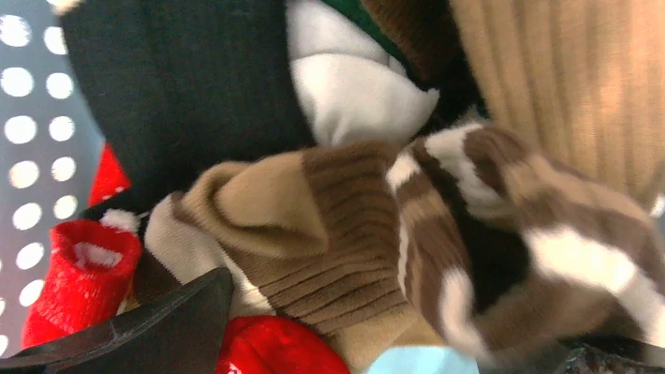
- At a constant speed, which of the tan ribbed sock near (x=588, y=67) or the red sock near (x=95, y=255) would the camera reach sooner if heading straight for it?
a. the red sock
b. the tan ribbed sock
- b
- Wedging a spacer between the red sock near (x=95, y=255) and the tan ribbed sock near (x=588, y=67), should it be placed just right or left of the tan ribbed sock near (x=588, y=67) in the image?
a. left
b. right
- a
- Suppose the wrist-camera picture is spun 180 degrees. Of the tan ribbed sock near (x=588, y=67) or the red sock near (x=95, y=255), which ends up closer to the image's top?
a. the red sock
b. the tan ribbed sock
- a
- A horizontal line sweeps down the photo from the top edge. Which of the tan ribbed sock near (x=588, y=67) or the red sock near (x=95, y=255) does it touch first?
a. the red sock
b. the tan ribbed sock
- b
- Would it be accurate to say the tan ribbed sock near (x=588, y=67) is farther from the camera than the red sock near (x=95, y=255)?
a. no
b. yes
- a
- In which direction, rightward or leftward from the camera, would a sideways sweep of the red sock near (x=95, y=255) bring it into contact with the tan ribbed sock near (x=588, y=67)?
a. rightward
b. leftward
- a
